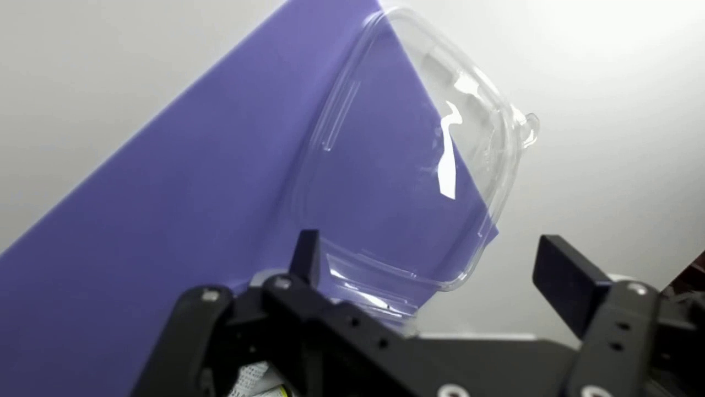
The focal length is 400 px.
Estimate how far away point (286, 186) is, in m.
0.24
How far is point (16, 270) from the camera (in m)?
0.19
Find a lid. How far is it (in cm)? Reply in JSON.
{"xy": [422, 137], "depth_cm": 26.7}
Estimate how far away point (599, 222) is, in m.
0.45
